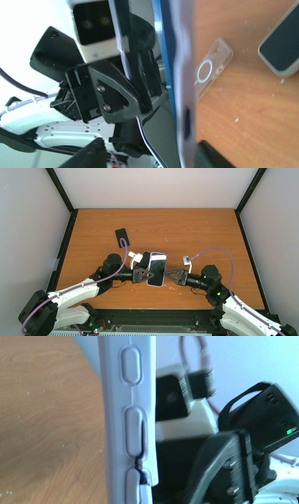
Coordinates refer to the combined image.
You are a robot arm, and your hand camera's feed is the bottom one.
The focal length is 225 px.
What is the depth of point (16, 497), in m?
0.273
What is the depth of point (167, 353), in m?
0.614
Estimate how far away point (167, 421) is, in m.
0.204
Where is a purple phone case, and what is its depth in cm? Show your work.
Position in the image: (127, 459)
Opposite edges: (105, 454), (156, 453)
Size in pixels = sqrt((156 - 105)^2 + (454 - 453)^2) = 51 px
Physical size ≈ 1.3 cm
Distance from the camera = focal length * physical size / size in pixels = 225 * 1.3 / 51 = 5.7 cm
